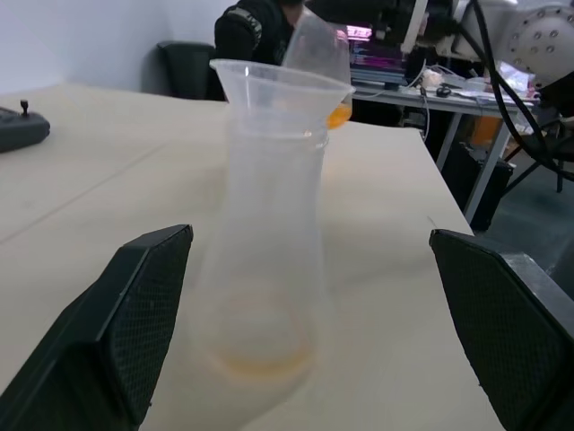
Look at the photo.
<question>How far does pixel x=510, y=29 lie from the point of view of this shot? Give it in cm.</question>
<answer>It's roughly 28.9 centimeters from the lens.</answer>
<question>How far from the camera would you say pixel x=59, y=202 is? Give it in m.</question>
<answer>0.344 meters, roughly.</answer>
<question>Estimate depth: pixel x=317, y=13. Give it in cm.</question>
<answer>Close to 28.6 centimeters.</answer>
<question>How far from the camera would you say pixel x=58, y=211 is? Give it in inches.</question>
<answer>About 12.9 inches.</answer>
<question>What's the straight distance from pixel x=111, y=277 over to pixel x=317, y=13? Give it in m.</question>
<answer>approx 0.289 meters</answer>
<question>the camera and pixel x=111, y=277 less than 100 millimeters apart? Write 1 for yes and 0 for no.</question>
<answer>1</answer>
